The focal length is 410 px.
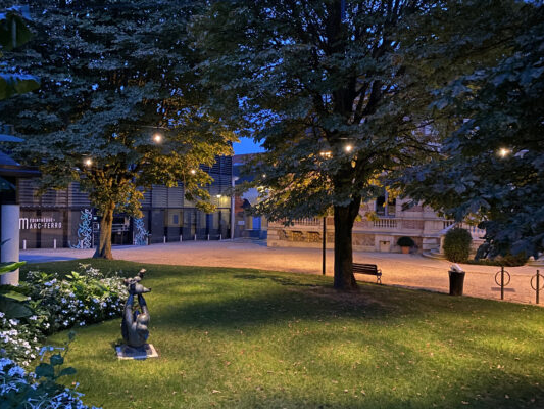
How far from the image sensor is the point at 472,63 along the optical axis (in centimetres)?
845

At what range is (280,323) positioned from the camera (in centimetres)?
921

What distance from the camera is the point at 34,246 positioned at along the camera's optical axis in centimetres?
2708

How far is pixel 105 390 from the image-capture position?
5516 mm

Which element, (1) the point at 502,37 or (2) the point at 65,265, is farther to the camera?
(2) the point at 65,265

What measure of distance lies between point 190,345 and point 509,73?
6.53m

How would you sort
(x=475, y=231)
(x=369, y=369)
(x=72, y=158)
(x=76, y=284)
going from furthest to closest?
(x=475, y=231)
(x=72, y=158)
(x=76, y=284)
(x=369, y=369)

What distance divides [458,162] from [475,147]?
0.62 meters

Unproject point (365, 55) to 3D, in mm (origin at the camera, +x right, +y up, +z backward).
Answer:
(2397, 3786, -10371)

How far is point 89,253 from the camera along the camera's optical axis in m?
25.4

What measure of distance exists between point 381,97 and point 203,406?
31.4ft

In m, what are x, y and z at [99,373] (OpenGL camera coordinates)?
(-2.52, -2.47, -6.03)

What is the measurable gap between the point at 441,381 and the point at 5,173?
371 inches

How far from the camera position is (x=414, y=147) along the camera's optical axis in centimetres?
1148

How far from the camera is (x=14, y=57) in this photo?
48.9ft

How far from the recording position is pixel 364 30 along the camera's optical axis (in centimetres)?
1125

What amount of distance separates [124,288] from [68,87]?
31.5 ft

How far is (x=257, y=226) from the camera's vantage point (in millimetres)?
46539

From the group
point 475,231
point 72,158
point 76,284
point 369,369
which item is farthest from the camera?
point 475,231

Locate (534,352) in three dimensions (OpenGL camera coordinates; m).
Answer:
(5.03, -2.83, -7.74)

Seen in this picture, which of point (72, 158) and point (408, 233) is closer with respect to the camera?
point (72, 158)

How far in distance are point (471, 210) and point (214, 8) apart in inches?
376

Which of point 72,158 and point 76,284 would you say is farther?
point 72,158
